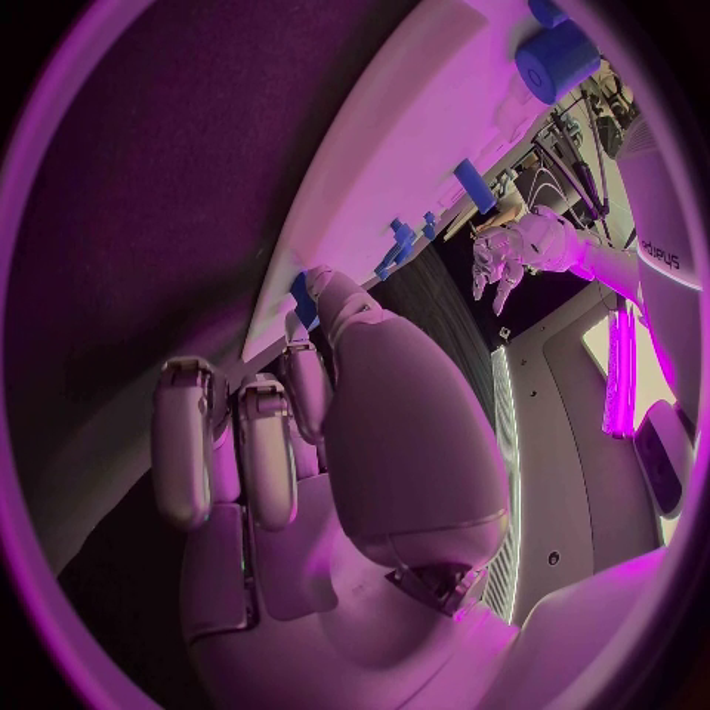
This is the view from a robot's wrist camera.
Is the spot at pixel (241, 159) nearer the camera than the spot at pixel (512, 370), or is it the reverse?
spot at pixel (241, 159)
The spot at pixel (237, 265) and the spot at pixel (275, 330): which is further from the camera?
spot at pixel (275, 330)
Looking at this photo, is the spot at pixel (370, 153) farther from the camera than the spot at pixel (264, 243)? (yes/no)
No
Between the spot at pixel (264, 243) and the spot at pixel (275, 330), what's the distance? Use inches. Round it. Number only.
4
how far is it the spot at pixel (370, 153) to the spot at pixel (303, 312)
Use inches. Round it. Number only.
3
Give me the depth of the spot at pixel (303, 312). Use inches. Round it. Number only.
5
How far from the spot at pixel (241, 159) is the spot at pixel (512, 370)? Use inches. Round it. Number only.
120
